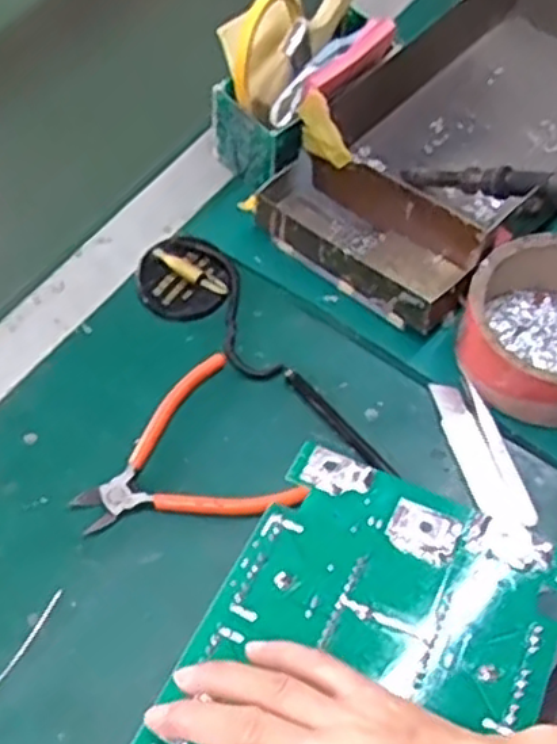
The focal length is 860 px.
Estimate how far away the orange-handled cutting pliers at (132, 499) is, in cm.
56.3
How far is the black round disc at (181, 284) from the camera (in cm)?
62.8
